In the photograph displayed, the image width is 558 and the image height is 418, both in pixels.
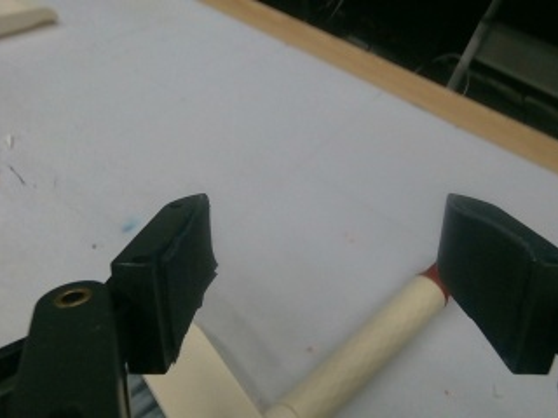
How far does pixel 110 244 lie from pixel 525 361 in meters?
0.214

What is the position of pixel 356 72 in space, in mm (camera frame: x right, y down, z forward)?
(88, -154, 424)

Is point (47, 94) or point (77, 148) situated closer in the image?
point (77, 148)

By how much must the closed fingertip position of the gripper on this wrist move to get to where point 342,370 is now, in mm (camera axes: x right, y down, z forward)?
(17, 72, 72)

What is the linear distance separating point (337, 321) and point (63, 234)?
167 millimetres

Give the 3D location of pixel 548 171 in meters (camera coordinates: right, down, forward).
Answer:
(0.238, -0.033, 0.322)

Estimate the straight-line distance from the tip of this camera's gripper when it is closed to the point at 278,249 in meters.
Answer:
0.127

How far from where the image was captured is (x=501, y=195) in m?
0.293

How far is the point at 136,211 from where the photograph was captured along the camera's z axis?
244 millimetres

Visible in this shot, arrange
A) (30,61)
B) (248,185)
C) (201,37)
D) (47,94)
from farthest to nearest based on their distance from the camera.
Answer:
1. (201,37)
2. (30,61)
3. (47,94)
4. (248,185)

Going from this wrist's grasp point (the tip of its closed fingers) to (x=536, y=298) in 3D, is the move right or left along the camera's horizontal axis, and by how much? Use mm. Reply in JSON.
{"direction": "right", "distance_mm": 34}

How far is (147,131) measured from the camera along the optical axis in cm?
29.4

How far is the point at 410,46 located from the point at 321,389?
171.5 cm

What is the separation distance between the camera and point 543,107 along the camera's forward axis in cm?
137.6

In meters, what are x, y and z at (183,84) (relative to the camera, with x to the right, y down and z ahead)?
(-0.084, -0.111, 0.339)

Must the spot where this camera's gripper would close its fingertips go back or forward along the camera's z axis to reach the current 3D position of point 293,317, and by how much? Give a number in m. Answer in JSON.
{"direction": "forward", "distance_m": 0.097}

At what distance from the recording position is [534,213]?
0.285 m

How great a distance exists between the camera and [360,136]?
32.1cm

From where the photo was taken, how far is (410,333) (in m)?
0.196

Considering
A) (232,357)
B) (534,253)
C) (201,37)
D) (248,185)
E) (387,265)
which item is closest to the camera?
(534,253)

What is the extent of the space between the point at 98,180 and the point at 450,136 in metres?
0.291

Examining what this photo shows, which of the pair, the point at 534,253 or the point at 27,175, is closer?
the point at 534,253

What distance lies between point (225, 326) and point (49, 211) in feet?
0.433

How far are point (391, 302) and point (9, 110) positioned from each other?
11.98 inches

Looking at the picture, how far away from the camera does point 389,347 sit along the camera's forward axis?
191 millimetres

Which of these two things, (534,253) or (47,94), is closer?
(534,253)

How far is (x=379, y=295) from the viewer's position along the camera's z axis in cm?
22.4
